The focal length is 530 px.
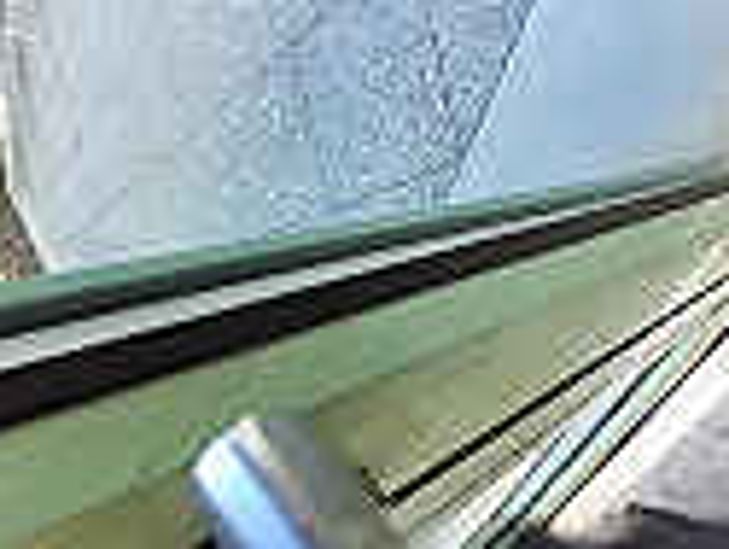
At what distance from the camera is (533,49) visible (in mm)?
1073

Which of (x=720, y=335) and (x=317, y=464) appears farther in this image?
(x=720, y=335)

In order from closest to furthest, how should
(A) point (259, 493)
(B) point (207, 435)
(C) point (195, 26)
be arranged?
(A) point (259, 493), (B) point (207, 435), (C) point (195, 26)

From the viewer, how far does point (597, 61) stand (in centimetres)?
96.2

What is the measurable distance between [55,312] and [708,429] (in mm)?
1059

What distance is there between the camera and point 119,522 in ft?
0.535

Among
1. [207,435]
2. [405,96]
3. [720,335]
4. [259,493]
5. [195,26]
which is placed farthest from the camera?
[195,26]

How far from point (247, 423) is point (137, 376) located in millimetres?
32

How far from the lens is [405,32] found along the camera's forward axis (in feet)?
4.134

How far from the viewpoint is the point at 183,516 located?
182 mm

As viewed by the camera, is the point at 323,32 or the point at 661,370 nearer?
the point at 661,370

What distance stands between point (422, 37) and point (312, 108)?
412 millimetres

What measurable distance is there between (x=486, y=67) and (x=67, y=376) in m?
1.172

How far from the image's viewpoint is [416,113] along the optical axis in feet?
4.226

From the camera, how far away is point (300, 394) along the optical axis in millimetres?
190

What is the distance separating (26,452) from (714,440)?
1071 millimetres

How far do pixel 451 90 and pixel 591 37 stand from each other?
33.1 cm

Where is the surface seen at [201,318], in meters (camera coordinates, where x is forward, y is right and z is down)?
(0.161, -0.049, 0.013)

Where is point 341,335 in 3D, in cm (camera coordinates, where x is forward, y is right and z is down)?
(18.8, -0.8, 2.2)

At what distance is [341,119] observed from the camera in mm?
1462

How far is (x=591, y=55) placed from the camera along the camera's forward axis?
0.973 metres

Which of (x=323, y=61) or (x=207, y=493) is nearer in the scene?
(x=207, y=493)

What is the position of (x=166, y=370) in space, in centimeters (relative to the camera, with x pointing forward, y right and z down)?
(14.7, -5.4, 2.7)
